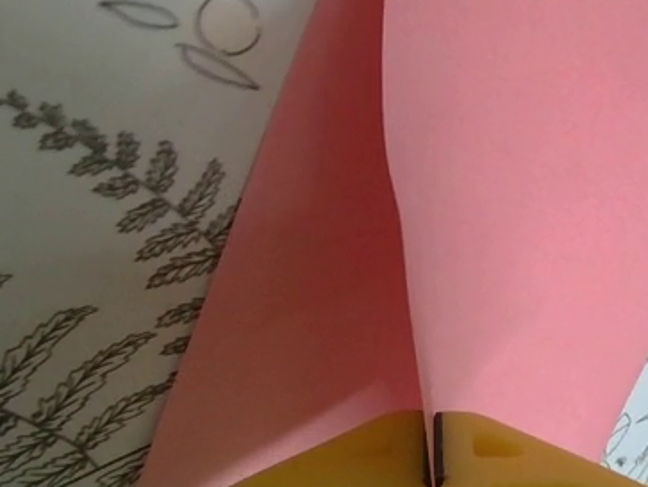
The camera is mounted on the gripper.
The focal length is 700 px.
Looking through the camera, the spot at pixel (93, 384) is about 9 cm away.
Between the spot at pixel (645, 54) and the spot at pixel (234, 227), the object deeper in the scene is the spot at pixel (645, 54).
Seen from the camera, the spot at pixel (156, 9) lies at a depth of 8 cm.
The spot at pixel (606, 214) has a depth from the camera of 12 cm.
